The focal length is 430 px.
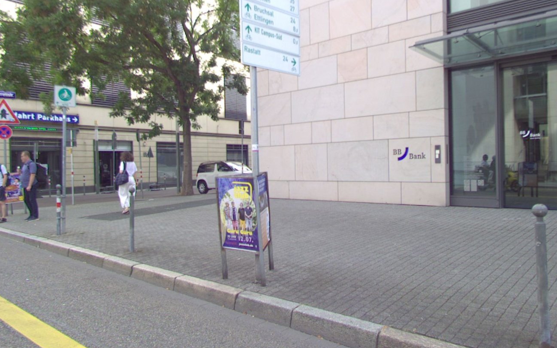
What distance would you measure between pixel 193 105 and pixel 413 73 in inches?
476

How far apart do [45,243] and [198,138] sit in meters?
27.7

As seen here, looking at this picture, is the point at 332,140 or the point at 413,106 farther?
the point at 332,140

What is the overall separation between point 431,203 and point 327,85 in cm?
446

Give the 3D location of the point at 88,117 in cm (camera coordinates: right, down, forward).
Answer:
(-1247, -361, 2814)

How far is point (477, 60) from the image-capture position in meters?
9.77

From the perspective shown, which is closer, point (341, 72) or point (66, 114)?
point (341, 72)

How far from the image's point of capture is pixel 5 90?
47.5ft

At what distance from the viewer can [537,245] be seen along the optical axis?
604cm

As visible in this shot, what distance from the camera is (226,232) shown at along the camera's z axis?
327 inches

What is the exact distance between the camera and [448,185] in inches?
409

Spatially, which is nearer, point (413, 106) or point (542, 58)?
point (542, 58)

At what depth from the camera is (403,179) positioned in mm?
11118

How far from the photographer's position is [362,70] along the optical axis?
11809mm

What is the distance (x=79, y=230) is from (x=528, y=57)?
34.8 feet

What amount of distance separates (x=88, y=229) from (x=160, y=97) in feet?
39.8

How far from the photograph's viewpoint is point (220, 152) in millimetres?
37779

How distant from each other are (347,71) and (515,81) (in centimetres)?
1908

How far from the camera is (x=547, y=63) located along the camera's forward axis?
9.24 meters

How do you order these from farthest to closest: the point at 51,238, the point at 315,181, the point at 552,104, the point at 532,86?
the point at 552,104
the point at 532,86
the point at 315,181
the point at 51,238

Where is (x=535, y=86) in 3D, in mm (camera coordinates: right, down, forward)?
(10386, -3440, 17090)

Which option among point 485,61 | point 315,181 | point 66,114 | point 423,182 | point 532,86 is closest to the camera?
point 485,61

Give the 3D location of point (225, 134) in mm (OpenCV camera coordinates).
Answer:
(-4693, -3425, 38378)
